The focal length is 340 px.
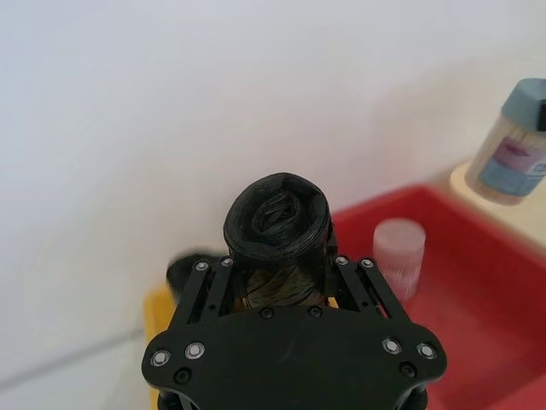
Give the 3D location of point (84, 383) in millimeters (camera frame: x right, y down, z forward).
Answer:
(-203, 190, 358)

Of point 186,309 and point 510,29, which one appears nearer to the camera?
point 186,309

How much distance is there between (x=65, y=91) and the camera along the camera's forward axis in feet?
0.77

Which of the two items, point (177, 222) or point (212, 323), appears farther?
point (177, 222)

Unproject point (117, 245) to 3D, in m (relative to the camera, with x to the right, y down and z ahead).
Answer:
(-0.142, 0.036, 0.306)

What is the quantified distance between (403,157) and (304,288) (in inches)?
12.45

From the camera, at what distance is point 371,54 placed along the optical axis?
332 millimetres

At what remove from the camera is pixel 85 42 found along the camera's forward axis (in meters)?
0.23

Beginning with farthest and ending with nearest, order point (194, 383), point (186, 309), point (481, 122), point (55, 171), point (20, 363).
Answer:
point (481, 122) > point (20, 363) > point (55, 171) > point (186, 309) > point (194, 383)

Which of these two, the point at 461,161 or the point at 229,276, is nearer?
the point at 229,276

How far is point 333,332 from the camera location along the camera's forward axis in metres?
0.10

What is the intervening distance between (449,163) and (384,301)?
0.39 metres

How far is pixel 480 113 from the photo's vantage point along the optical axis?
0.43 m

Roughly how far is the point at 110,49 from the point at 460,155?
0.43 metres

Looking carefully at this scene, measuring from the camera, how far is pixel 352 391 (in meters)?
0.09

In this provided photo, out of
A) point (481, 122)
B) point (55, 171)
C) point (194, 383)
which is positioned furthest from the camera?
point (481, 122)

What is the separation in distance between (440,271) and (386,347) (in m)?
0.36

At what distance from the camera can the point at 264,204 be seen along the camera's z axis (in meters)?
0.16

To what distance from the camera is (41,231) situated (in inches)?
10.61

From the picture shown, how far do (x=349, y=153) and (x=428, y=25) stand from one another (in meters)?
0.15

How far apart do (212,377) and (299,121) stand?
0.27 metres

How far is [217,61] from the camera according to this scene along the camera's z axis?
273 mm

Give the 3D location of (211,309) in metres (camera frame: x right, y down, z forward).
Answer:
(-0.024, 0.040, 0.130)
